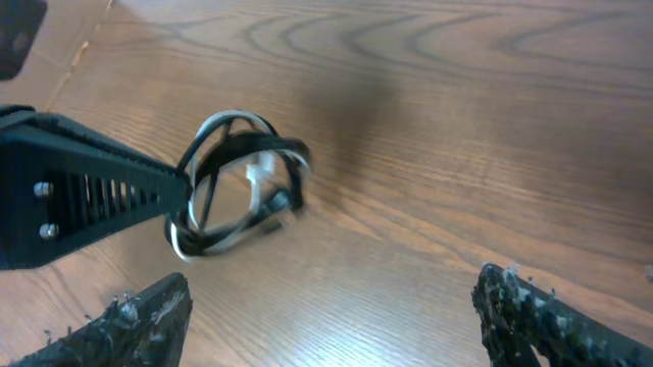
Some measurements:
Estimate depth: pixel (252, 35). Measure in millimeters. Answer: 543 millimeters, roughly.
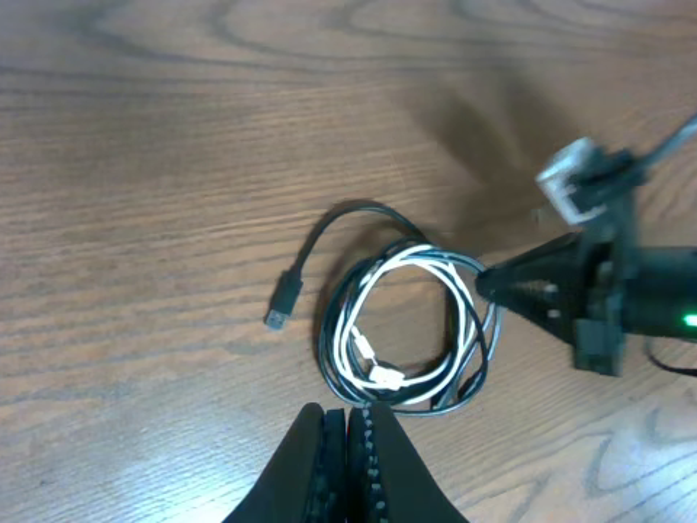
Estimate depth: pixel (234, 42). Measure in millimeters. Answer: 359 millimeters, roughly.
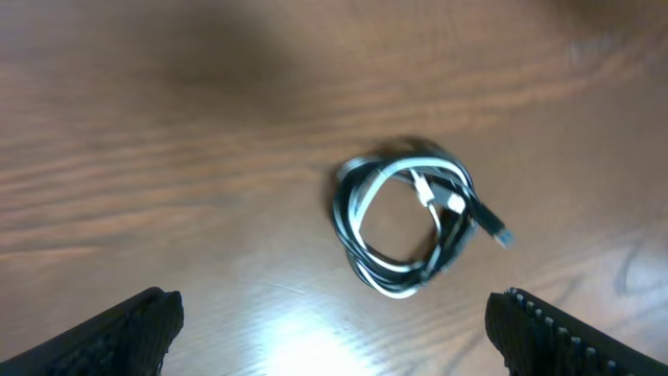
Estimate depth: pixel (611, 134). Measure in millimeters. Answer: 371 millimeters, roughly.
